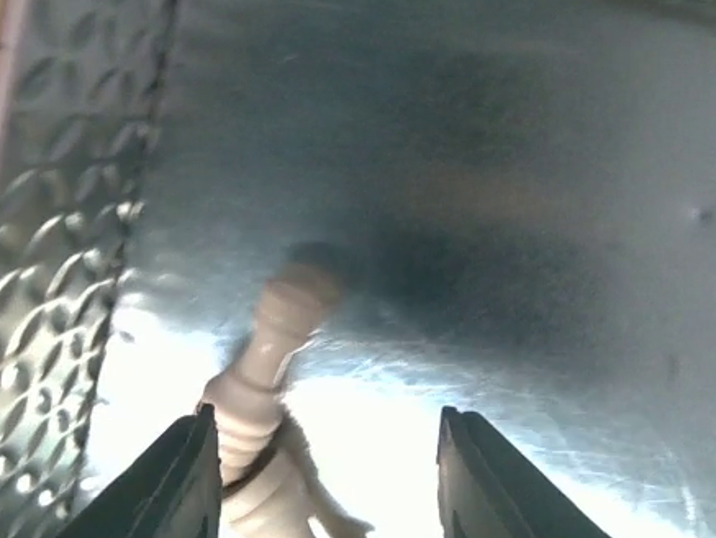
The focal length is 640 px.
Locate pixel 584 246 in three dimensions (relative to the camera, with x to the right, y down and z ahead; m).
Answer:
(0.041, -0.004, 0.119)

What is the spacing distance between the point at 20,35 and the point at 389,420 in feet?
0.31

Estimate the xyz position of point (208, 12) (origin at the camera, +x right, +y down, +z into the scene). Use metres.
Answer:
(-0.028, -0.049, 0.117)

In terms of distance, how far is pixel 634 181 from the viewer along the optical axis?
11.6 cm

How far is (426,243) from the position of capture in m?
0.12

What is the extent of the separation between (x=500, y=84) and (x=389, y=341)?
0.05 m

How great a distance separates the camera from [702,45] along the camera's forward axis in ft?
0.36

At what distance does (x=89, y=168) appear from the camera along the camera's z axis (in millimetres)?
109

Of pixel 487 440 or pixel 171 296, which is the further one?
pixel 171 296

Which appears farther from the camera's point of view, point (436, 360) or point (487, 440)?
point (436, 360)

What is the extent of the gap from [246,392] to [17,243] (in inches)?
1.99

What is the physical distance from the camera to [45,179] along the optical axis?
9.7 cm

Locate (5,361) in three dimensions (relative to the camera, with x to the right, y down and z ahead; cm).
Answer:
(-5.8, 1.5, 10.3)

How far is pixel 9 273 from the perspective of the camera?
0.10 m

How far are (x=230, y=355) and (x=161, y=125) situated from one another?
0.05 meters

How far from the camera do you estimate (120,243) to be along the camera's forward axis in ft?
0.42

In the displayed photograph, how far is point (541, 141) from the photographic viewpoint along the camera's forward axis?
116mm

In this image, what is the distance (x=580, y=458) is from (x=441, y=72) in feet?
0.25

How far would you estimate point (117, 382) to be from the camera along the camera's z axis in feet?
0.46

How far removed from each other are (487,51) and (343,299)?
5.4cm
